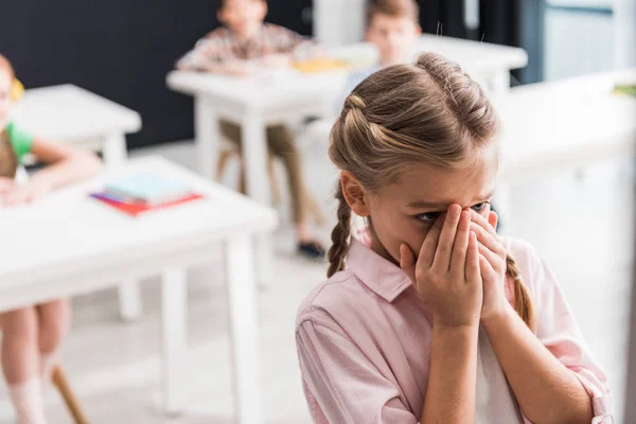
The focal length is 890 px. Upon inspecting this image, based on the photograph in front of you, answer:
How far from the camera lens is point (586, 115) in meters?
2.71

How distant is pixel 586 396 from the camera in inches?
38.0

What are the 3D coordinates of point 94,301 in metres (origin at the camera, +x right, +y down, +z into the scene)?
(-0.80, 0.32, 3.19)

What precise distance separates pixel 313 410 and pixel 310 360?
88 millimetres

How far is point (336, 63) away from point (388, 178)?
277 cm

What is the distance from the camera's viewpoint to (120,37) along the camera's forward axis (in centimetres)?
491

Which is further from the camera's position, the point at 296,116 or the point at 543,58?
the point at 543,58

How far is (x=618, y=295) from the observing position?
3.00 metres

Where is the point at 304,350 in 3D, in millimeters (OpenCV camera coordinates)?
(-14, 148, 952)

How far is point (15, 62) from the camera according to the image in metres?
4.63

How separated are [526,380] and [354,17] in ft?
15.7

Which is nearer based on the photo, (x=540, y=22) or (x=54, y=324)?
(x=54, y=324)

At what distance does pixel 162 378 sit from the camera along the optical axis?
247 cm

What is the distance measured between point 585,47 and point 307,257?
6.47 ft

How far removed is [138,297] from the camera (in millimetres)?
3023

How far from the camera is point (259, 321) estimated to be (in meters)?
2.95

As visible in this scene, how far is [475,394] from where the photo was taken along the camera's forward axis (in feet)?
3.08

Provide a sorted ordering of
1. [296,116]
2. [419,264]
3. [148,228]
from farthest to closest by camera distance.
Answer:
[296,116], [148,228], [419,264]

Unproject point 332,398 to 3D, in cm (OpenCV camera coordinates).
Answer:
(2, 20, 94)

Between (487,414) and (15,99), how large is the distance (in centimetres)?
168

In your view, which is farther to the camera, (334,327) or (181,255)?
(181,255)

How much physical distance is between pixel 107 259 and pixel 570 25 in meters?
3.40

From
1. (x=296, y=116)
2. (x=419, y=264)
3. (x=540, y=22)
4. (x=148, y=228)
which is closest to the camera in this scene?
(x=419, y=264)
